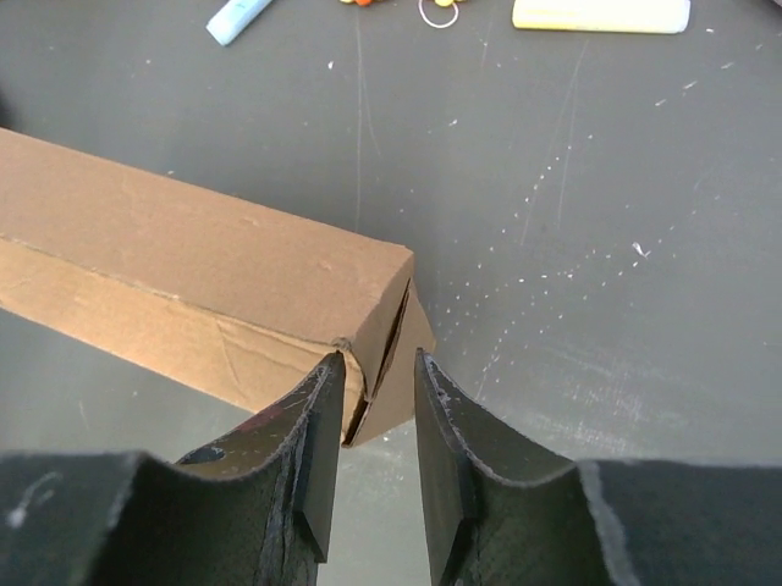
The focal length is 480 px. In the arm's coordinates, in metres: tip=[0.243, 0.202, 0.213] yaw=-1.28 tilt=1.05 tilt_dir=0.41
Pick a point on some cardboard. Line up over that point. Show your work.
Cardboard: at (218, 292)
Where the gripper would land: (394, 364)
Error right in the image ≈ -0.060 m
Error up in the image ≈ 0.025 m
Image right, in the arm's axes = (cos(yaw), sin(yaw)) = (cos(-1.28), sin(-1.28)) = (0.287, -0.958)
Image up, in the arm's axes = (-sin(yaw), cos(yaw)) = (0.958, 0.287)
Move = error right × image right + error up × image up = -0.060 × (0.287, -0.958) + 0.025 × (0.958, 0.287) = (0.007, 0.065) m
New position = tip + move = (0.243, 0.202) + (0.007, 0.065) = (0.250, 0.267) m
Distance to move = √(0.007² + 0.065²) = 0.065 m
Already lined up (within 0.02 m)? 0.065 ≥ 0.02, so no
